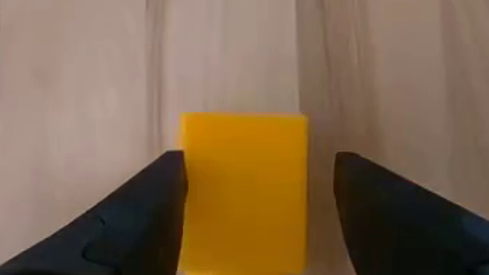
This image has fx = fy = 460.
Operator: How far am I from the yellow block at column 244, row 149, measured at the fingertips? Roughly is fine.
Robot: 1 centimetre.
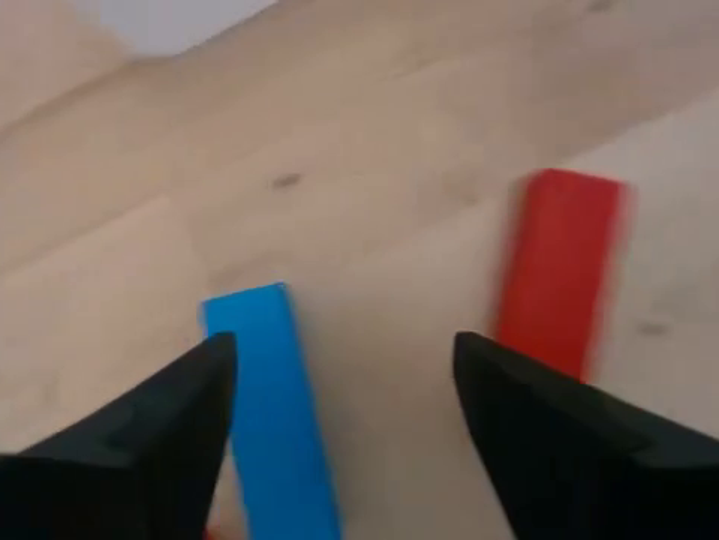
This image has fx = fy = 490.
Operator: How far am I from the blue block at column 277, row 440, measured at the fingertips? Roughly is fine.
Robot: 4 centimetres.
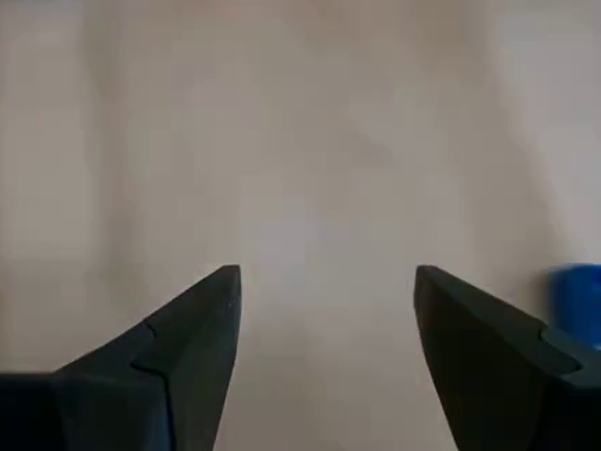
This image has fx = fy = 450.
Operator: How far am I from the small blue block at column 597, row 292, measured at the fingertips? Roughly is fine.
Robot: 13 centimetres.
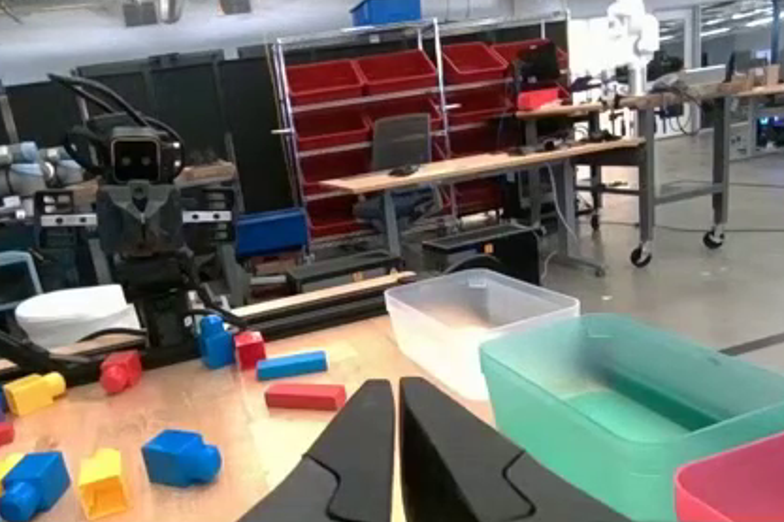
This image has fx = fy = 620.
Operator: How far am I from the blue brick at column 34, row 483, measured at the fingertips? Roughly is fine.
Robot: 44 centimetres.
